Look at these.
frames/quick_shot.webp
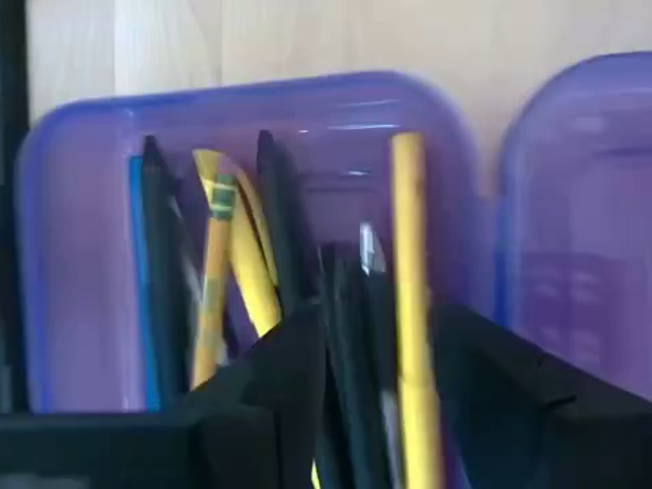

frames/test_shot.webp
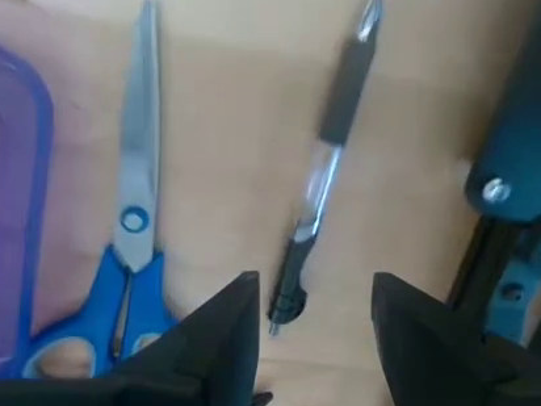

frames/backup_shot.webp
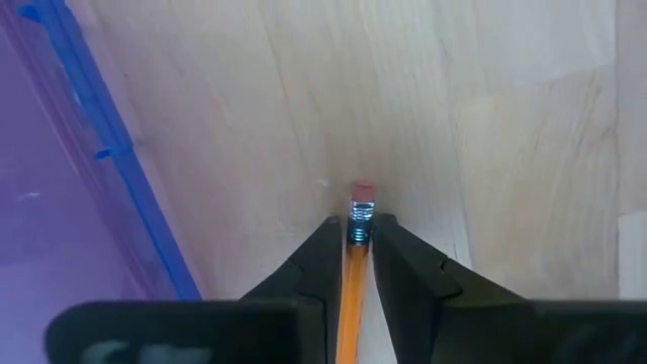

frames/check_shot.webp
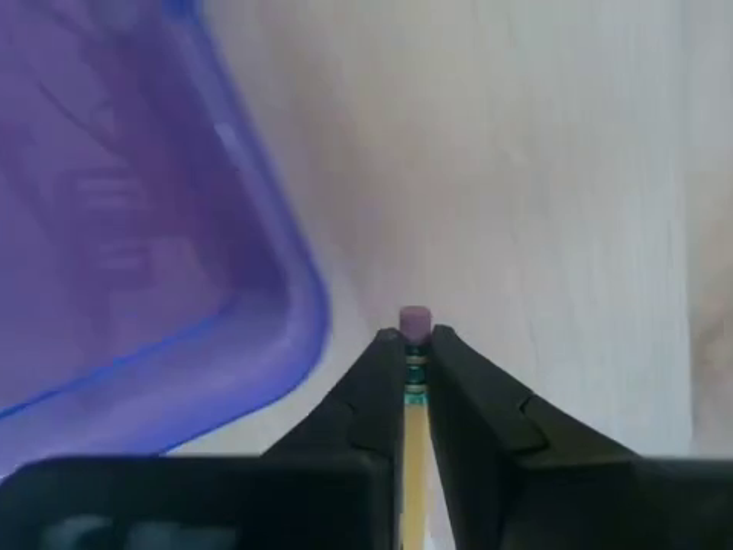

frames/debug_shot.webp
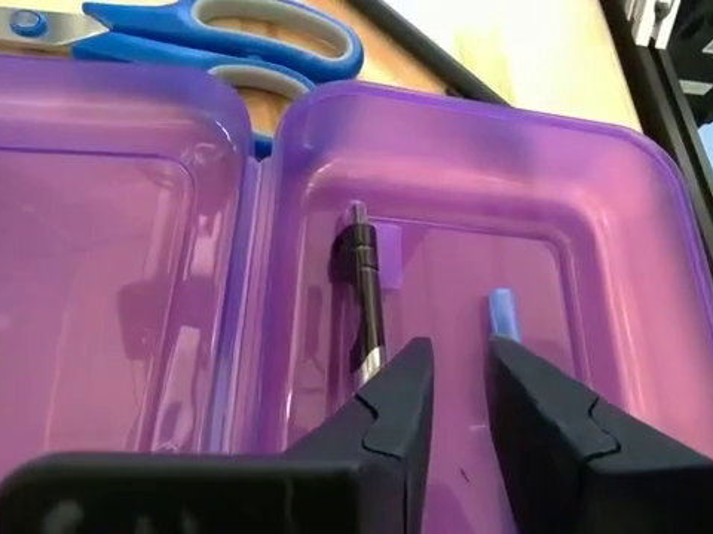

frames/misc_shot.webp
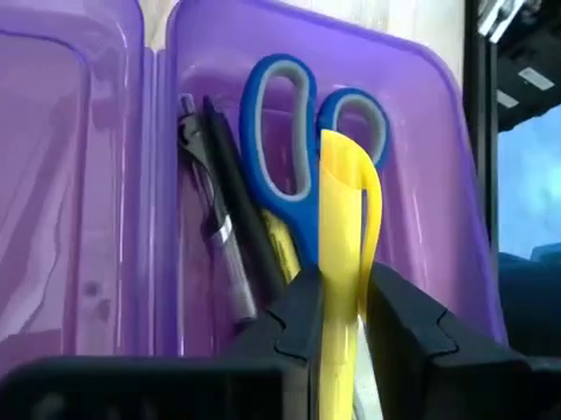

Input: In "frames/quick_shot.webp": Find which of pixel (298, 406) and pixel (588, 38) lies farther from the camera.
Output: pixel (588, 38)
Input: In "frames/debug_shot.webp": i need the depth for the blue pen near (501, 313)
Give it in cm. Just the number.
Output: 16.8
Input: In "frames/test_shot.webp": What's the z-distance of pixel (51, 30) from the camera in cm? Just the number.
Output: 14.2
